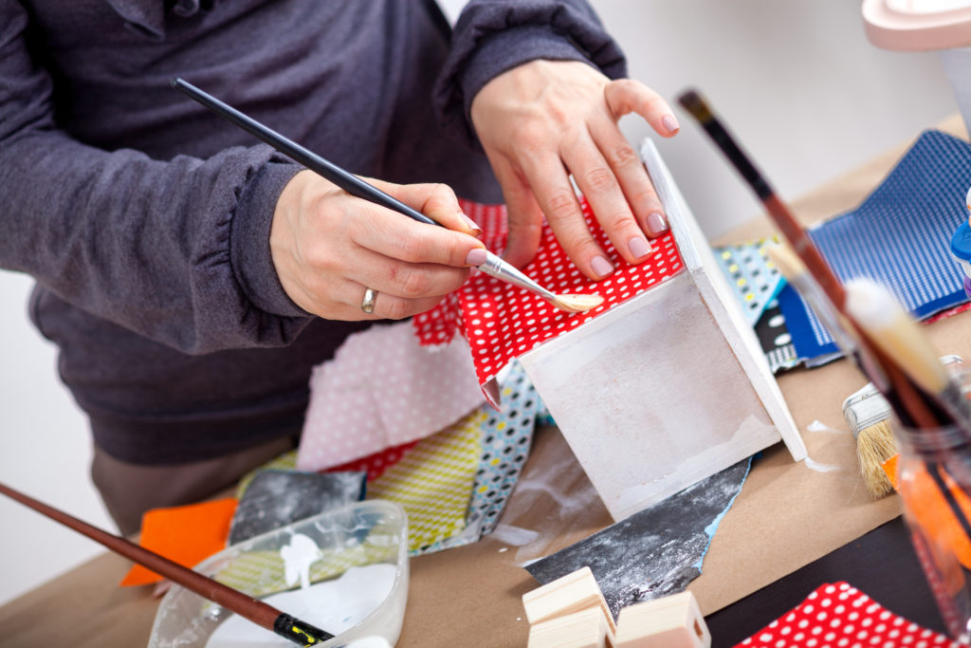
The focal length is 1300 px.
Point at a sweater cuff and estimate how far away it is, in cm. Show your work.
Location: (258, 240)
Opposite edges: (260, 168), (262, 310)
Apparent span = √((262 - 260)² + (310 - 168)²) = 142 px
Physical span ≈ 6.5 cm
Depth = focal length · physical span / apparent span = 1300 · 6.5 / 142 = 59.5 cm
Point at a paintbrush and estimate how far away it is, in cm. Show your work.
Location: (373, 194)
Opposite edges: (172, 81), (589, 308)
Apparent span = √((589 - 172)² + (308 - 81)²) = 475 px
Physical span ≈ 20.0 cm
Depth = focal length · physical span / apparent span = 1300 · 20.0 / 475 = 54.7 cm
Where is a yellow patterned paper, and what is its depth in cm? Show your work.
Location: (435, 481)
Opposite edges: (408, 547), (479, 409)
Apparent span = √((479 - 408)² + (547 - 409)²) = 155 px
Physical span ≈ 8.2 cm
Depth = focal length · physical span / apparent span = 1300 · 8.2 / 155 = 68.8 cm
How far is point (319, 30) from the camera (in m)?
0.735
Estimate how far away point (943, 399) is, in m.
0.411
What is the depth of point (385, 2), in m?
0.789
